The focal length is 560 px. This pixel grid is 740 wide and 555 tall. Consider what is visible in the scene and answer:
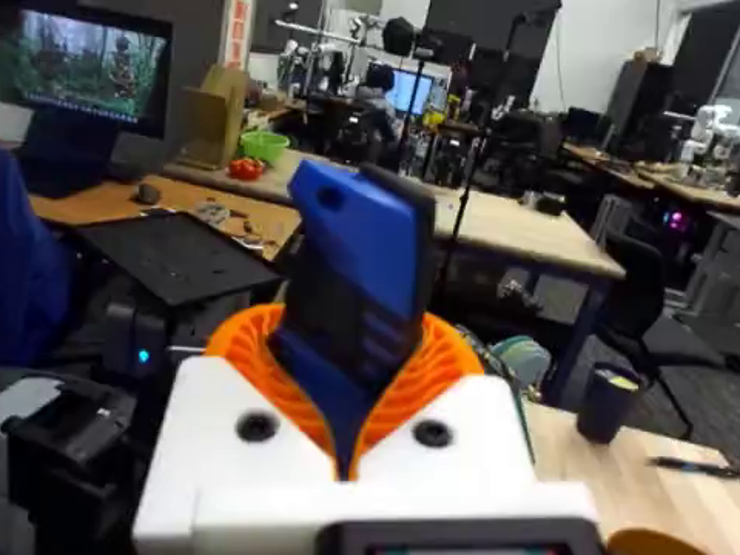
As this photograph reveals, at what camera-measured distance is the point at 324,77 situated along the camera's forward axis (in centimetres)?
488.2

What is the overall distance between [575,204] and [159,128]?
169.00 inches

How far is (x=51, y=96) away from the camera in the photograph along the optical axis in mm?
1830

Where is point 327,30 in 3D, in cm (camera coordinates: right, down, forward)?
(-37.5, -217.0, 489.4)

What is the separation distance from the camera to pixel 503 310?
2.46 meters

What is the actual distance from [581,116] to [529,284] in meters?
4.10

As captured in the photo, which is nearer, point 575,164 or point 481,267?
point 481,267

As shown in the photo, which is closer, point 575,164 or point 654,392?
point 654,392

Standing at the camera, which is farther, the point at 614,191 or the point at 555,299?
the point at 614,191

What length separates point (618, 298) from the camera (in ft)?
7.61

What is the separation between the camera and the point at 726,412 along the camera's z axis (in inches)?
109.59

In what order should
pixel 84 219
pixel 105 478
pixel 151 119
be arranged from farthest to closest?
pixel 151 119 > pixel 84 219 > pixel 105 478

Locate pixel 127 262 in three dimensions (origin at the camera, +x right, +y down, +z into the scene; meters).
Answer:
(-0.471, -0.028, 1.064)

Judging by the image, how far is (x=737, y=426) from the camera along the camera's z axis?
2.67 metres

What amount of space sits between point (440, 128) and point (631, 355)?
7.597ft

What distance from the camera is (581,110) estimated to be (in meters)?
5.98

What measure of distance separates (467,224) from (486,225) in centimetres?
8.9

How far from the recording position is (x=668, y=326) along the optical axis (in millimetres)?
2513

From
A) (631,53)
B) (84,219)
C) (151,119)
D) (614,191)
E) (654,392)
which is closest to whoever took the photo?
(84,219)

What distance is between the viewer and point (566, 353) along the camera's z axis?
218.0 centimetres

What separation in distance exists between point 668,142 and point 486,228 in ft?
13.35

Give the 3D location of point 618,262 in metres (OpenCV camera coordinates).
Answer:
(0.987, -0.059, 2.324)

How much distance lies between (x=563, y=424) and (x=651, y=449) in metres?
0.14
